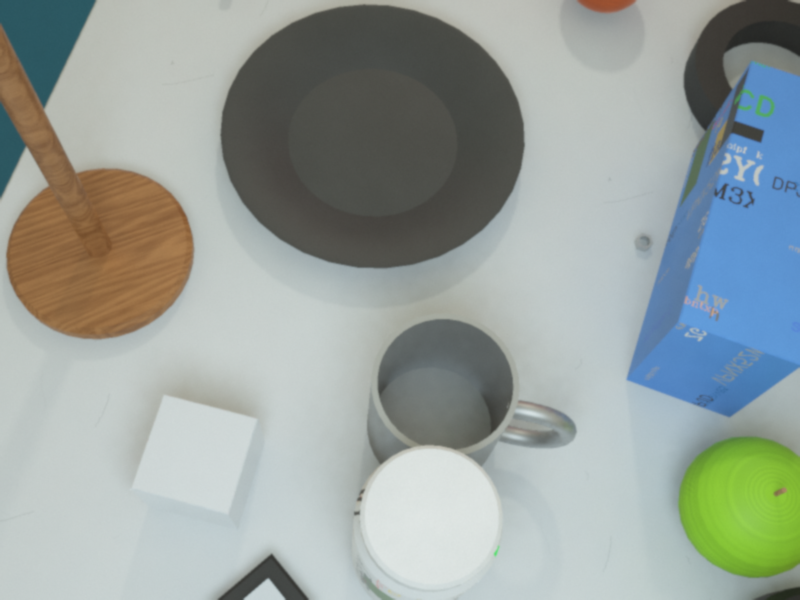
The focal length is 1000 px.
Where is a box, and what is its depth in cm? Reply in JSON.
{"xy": [731, 257], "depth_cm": 50.5}
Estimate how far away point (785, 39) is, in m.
0.669
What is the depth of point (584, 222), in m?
0.619
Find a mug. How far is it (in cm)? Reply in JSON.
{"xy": [453, 393], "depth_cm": 57.0}
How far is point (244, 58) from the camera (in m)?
0.650
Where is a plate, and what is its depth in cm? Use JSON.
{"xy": [372, 136], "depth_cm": 62.9}
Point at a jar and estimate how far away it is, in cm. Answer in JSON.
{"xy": [425, 526], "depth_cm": 42.8}
